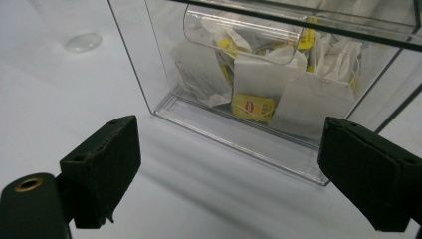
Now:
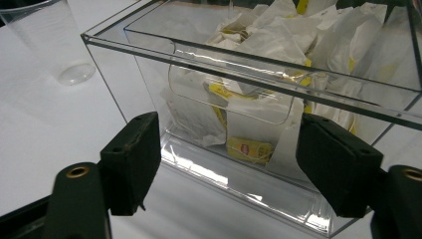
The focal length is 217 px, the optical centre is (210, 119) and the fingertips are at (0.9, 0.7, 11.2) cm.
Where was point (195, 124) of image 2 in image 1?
[202, 84]
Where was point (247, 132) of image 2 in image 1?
[252, 88]
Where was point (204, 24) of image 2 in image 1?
out of view
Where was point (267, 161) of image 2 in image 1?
[269, 119]
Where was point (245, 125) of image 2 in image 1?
[251, 80]
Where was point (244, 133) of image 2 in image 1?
[249, 89]
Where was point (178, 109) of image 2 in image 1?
[186, 69]
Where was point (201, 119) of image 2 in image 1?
[208, 77]
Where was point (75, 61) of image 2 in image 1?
[81, 30]
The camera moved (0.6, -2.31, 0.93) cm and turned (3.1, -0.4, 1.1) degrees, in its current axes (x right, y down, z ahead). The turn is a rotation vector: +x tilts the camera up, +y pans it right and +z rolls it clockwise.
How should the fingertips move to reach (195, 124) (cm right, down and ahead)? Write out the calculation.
In image 1: (202, 84)
Lens distortion: small
Corrected for the turn = (202, 84) rotated by (-3.1, 0.4, -1.1) degrees = (203, 96)
Shift in y = 96 - 124 = -28 px
Pixels from centre = 96 - 119 = -23 px
Depth = (focal length * move down - pixels from centre * move ahead) / shift = (217 * (-2.31) - (-23) * 0.93) / (-28) = (-501.27 - (-21.39)) / (-28) = -479.88 / (-28) = 17.1 cm
Right of the camera = (x - centre x) * depth / focal length = (195 - 210) * 17.1 / 217 = -1.2 cm
Down from the camera = (y - centre y) * depth / focal length = (124 - 119) * 17.1 / 217 = 0.4 cm
Offset = (right, down, depth) - fingertips = (-1.2, 0.4, 17.1) - (0.9, 0.7, 11.2) = (-2.1, -0.3, 5.9) cm
Between the fingers? no
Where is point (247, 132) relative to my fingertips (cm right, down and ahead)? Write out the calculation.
In image 1: (252, 88)
Lens distortion: small
Corrected for the turn = (252, 88) rotated by (-3.1, 0.4, -1.1) degrees = (253, 99)
Shift in y = 99 - 132 = -33 px
Pixels from centre = 99 - 119 = -20 px
Depth = (focal length * move down - pixels from centre * move ahead) / shift = (217 * (-2.31) - (-20) * 0.93) / (-33) = (-501.27 - (-18.6)) / (-33) = -482.67 / (-33) = 14.6 cm
Right of the camera = (x - centre x) * depth / focal length = (247 - 210) * 14.6 / 217 = 2.5 cm
Down from the camera = (y - centre y) * depth / focal length = (132 - 119) * 14.6 / 217 = 0.9 cm
Offset = (right, down, depth) - fingertips = (2.5, 0.9, 14.6) - (0.9, 0.7, 11.2) = (1.6, 0.2, 3.4) cm
Between the fingers? no
